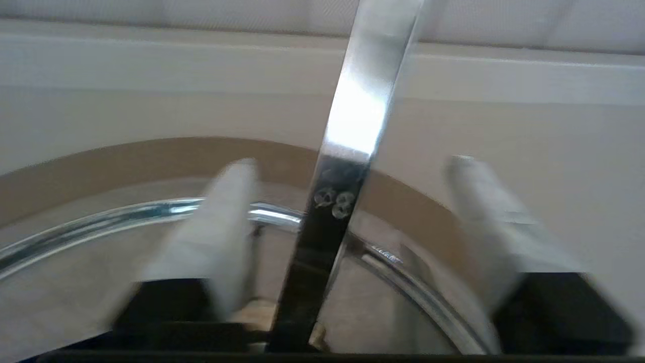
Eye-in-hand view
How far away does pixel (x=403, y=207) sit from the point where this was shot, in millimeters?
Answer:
Estimated at 176 mm.
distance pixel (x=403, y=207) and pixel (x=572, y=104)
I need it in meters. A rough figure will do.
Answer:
Best guess: 0.19 m.
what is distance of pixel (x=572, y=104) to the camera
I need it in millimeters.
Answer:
Pixel (x=572, y=104) sits about 258 mm away.
